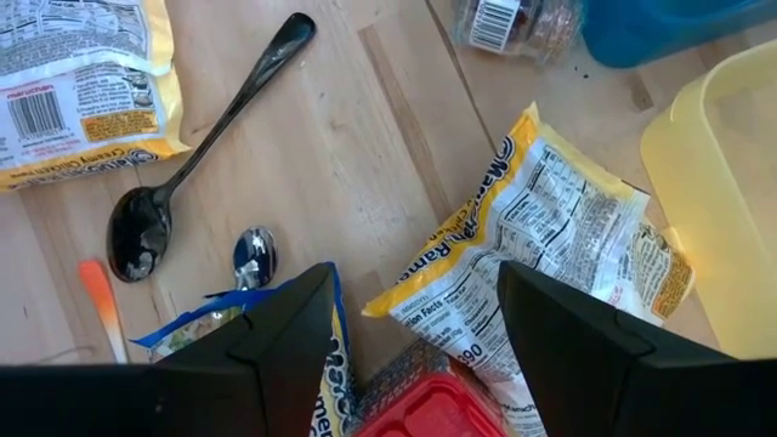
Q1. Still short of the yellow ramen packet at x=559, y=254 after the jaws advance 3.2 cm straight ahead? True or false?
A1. True.

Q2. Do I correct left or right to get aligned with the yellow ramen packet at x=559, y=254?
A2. right

